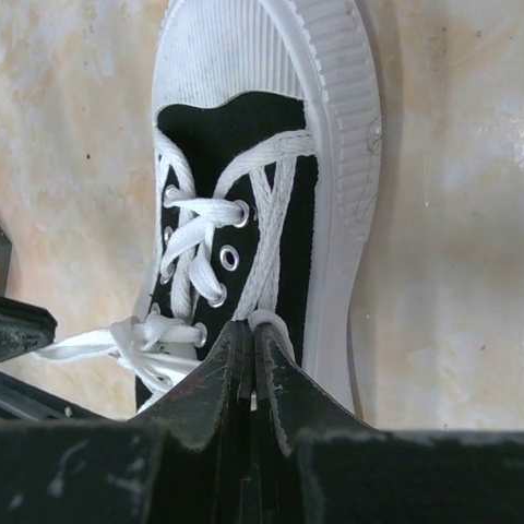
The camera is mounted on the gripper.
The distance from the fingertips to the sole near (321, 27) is 9 cm.
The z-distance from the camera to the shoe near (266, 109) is 15 cm.
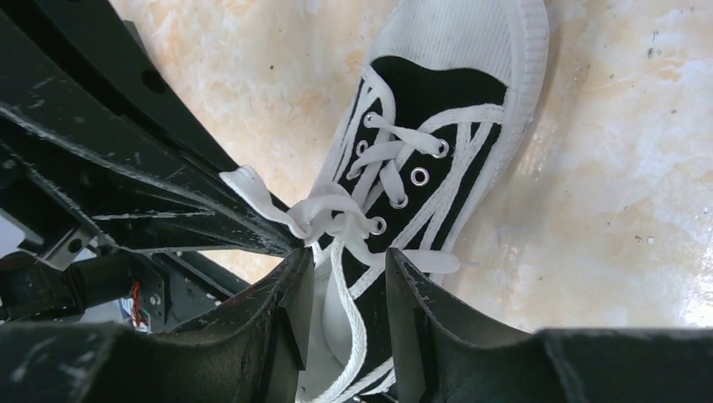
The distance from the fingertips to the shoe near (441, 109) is 8 cm.
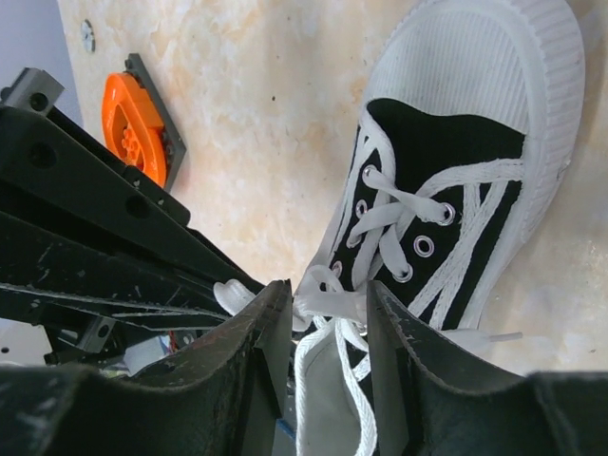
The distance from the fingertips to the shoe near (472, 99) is 8 cm.
